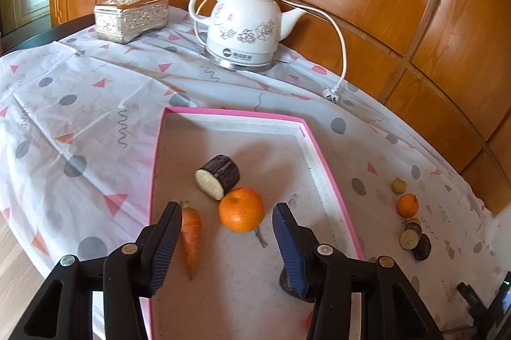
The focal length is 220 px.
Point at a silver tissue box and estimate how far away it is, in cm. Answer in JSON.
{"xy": [124, 18], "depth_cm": 38.1}
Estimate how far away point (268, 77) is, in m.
0.381
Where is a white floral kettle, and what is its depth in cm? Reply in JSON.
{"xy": [246, 24], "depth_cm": 34.5}
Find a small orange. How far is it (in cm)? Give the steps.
Location: (240, 208)
Edges: (236, 188), (245, 232)
Span in the image = sqrt((245 - 236)^2 + (232 - 188)^2) = 45 px
Physical span: about 3.9 cm
Distance = focal length * physical span / span in the image = 220 * 3.9 / 45 = 19.1 cm
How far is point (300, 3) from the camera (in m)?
0.405
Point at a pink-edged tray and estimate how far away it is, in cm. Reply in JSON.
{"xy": [232, 312], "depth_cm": 14.1}
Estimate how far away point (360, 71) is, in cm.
42.4
